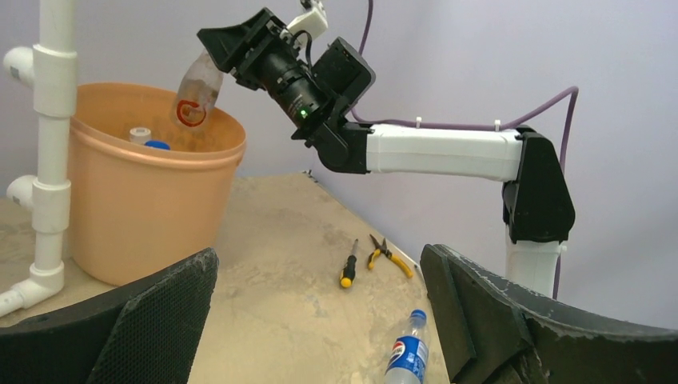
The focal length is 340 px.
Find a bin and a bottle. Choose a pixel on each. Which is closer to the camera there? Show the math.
Bin: at (149, 192), depth ≈ 42.0 cm
Bottle: at (410, 362), depth ≈ 51.2 cm
Compare the depths: 42.0 < 51.2
Closer: bin
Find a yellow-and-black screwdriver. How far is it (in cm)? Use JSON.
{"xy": [347, 278], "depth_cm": 68.5}
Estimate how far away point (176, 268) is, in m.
0.109
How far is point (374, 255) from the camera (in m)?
0.818
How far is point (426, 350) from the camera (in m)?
0.561
